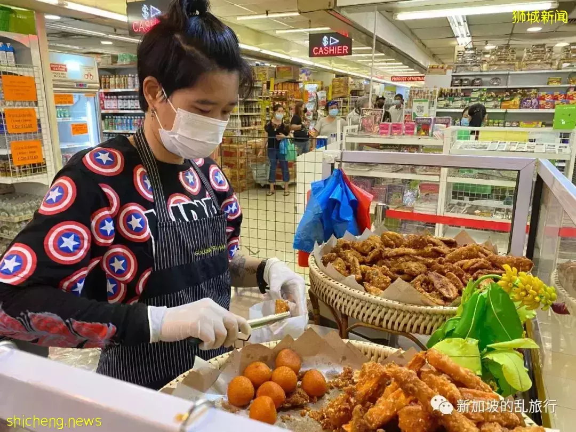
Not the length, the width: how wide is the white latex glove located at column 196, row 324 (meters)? Approximately 0.10m.
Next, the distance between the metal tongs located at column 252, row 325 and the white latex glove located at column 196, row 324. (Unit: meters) Roughly 0.17m in a straight line.
